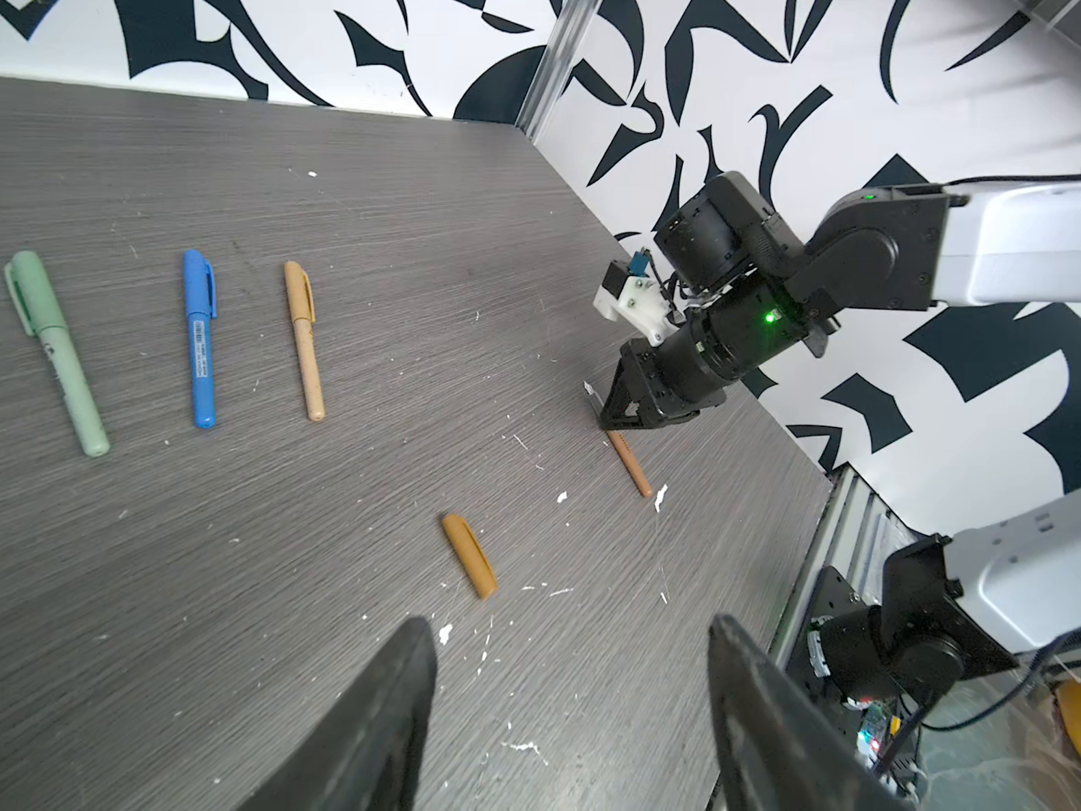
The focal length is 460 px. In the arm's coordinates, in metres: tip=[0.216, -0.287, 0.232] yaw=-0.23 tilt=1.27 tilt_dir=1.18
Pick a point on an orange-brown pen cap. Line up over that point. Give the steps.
Orange-brown pen cap: pixel (463, 541)
Spot straight below the gripper: (357, 775)
Offset right in the image ≈ 0.033 m
Offset up in the image ≈ 0.119 m
Image right, in the arm's axes = (cos(yaw), sin(yaw)) = (cos(-0.23), sin(-0.23)) = (0.974, -0.228)
Image up, in the arm's axes = (-sin(yaw), cos(yaw)) = (0.228, 0.974)
Move = offset right · image right + offset up · image up = 0.033 · (0.974, -0.228) + 0.119 · (0.228, 0.974) = (0.059, 0.108) m
Target = tip + move = (0.216, -0.287) + (0.059, 0.108) = (0.275, -0.179) m
Distance to move = √(0.059² + 0.108²) = 0.123 m
Lined up to begin with (within 0.02 m)? 0.123 ≥ 0.02, so no
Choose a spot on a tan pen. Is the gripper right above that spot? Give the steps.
Tan pen: pixel (295, 276)
Spot straight below the gripper: (357, 775)
Offset right in the image ≈ -0.138 m
Offset up in the image ≈ 0.287 m
Image right, in the arm's axes = (cos(yaw), sin(yaw)) = (cos(-0.23), sin(-0.23)) = (0.974, -0.228)
Image up, in the arm's axes = (-sin(yaw), cos(yaw)) = (0.228, 0.974)
Move = offset right · image right + offset up · image up = -0.138 · (0.974, -0.228) + 0.287 · (0.228, 0.974) = (-0.069, 0.311) m
Target = tip + move = (0.216, -0.287) + (-0.069, 0.311) = (0.147, 0.024) m
Distance to move = √((-0.069)² + 0.311²) = 0.319 m
Lined up (within 0.02 m)? 0.319 ≥ 0.02, so no
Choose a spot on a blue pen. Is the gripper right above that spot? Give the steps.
Blue pen: pixel (199, 276)
Spot straight below the gripper: (357, 775)
Offset right in the image ≈ -0.189 m
Offset up in the image ≈ 0.254 m
Image right, in the arm's axes = (cos(yaw), sin(yaw)) = (cos(-0.23), sin(-0.23)) = (0.974, -0.228)
Image up, in the arm's axes = (-sin(yaw), cos(yaw)) = (0.228, 0.974)
Move = offset right · image right + offset up · image up = -0.189 · (0.974, -0.228) + 0.254 · (0.228, 0.974) = (-0.126, 0.290) m
Target = tip + move = (0.216, -0.287) + (-0.126, 0.290) = (0.090, 0.003) m
Distance to move = √((-0.126)² + 0.290²) = 0.316 m
Lined up (within 0.02 m)? 0.316 ≥ 0.02, so no
